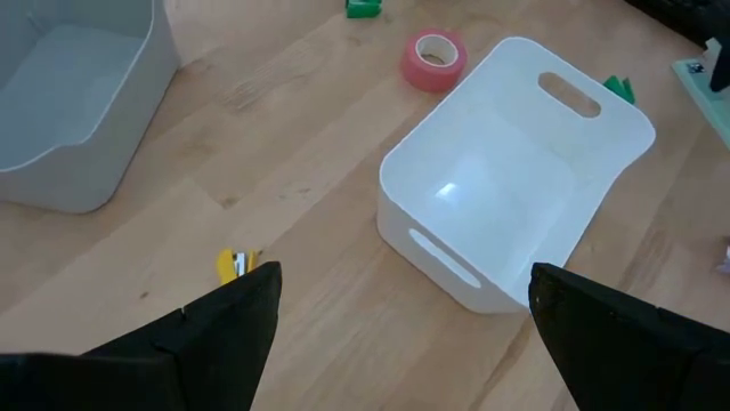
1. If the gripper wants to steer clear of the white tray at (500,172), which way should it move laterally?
left
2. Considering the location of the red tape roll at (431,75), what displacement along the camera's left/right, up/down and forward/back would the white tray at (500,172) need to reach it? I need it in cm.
left: 6.0, up: 9.5, forward: 1.5
